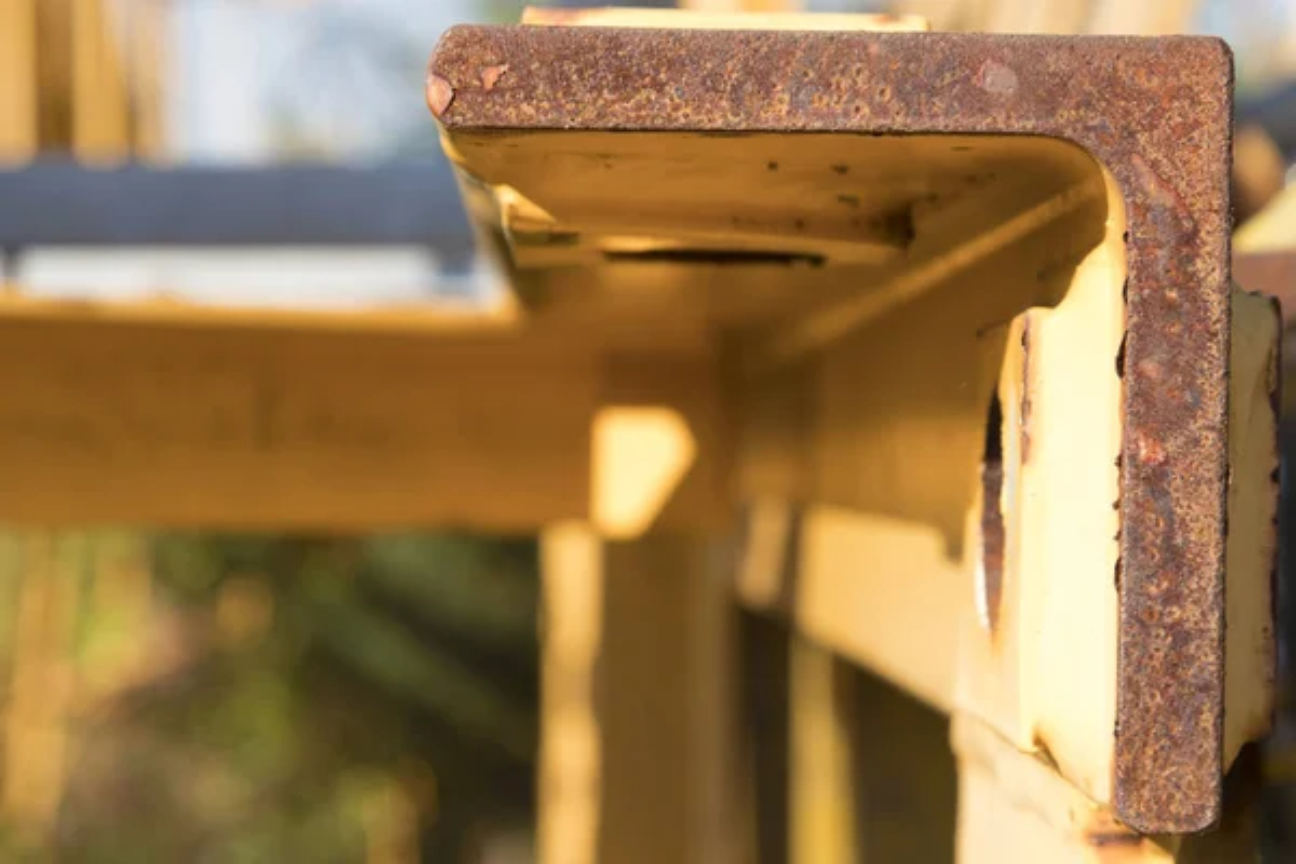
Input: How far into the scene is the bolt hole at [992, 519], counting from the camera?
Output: 10.6 inches.
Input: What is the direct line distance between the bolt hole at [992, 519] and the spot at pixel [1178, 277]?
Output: 2.4 inches.
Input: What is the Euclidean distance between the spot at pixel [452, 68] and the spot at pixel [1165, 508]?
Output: 3.7 inches.
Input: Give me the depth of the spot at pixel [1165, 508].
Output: 8.6 inches.
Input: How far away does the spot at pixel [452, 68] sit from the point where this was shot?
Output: 8.5 inches.
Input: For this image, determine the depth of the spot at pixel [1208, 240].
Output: 8.6 inches.
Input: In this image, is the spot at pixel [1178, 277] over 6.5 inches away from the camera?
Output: Yes.
